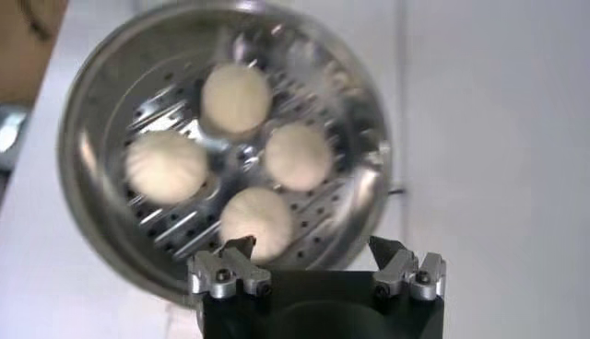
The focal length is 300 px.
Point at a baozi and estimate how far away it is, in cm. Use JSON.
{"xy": [299, 157], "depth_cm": 32.3}
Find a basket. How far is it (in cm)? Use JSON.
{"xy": [84, 157], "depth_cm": 26.4}
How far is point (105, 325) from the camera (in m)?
0.396
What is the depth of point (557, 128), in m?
0.679
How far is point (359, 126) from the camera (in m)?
0.345
